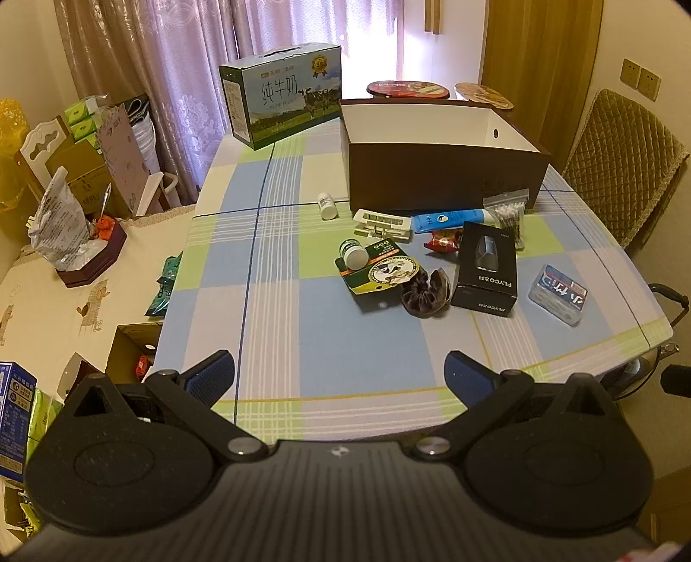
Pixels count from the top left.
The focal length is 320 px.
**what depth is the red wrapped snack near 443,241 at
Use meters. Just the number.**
0.423

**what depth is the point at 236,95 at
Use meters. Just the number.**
0.566

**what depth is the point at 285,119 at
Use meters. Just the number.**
0.654

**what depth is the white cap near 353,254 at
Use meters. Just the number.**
0.400

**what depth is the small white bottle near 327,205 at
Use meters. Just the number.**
0.489

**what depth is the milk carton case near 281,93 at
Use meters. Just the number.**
0.600

